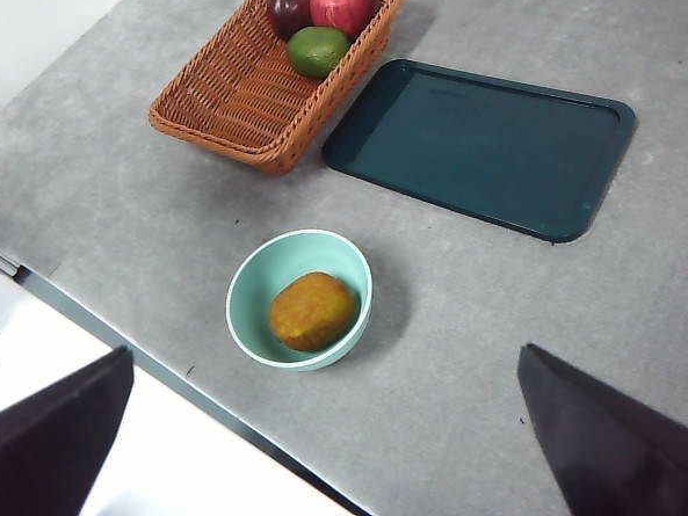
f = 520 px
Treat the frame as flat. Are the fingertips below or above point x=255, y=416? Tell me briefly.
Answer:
The fingertips appear above point x=255, y=416 in the frame.
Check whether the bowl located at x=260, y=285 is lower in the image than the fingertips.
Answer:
Nope.
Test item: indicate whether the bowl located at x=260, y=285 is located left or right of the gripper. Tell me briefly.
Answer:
The bowl located at x=260, y=285 lies to the gripper's left.
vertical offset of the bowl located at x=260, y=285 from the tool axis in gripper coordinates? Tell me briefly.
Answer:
You'd move 0.132m down.
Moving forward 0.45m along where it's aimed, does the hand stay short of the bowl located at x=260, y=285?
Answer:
nope
